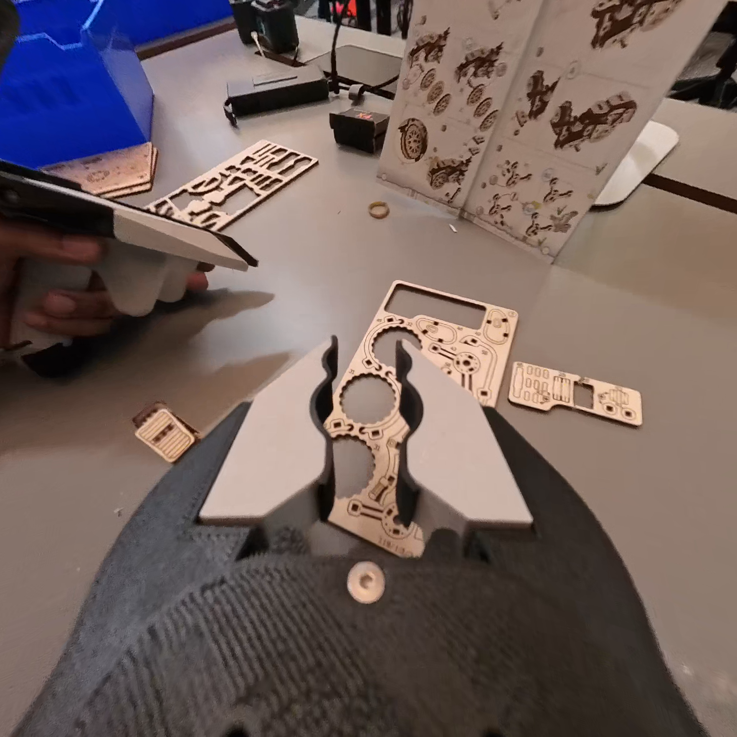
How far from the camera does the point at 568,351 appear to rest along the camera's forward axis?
0.641 ft

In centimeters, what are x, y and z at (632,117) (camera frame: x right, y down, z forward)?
(15.1, -14.3, 17.7)

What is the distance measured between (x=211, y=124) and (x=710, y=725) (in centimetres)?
62.5

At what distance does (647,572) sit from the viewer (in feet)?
0.449

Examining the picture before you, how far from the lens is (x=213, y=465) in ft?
0.242

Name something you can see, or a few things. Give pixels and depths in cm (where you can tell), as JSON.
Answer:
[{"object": "smaller panel", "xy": [574, 395], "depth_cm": 18.0}, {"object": "grey table", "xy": [598, 319], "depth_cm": 20.6}, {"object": "large cut-out sheet", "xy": [434, 359]}]

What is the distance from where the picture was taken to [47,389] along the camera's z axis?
0.209 meters

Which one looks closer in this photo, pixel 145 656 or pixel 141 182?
pixel 145 656

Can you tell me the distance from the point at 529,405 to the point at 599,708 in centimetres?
15.4

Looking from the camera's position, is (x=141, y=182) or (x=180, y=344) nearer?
(x=180, y=344)

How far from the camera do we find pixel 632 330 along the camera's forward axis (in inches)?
7.86

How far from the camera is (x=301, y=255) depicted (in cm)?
26.0

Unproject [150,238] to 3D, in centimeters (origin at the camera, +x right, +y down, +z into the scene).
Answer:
(-11.5, -6.9, 16.3)

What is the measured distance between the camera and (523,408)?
7.06 inches

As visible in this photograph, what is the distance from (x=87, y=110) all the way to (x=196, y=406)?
38.2 centimetres

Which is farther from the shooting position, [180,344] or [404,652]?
[180,344]

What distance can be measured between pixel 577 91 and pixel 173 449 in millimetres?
298

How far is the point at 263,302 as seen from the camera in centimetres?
23.7
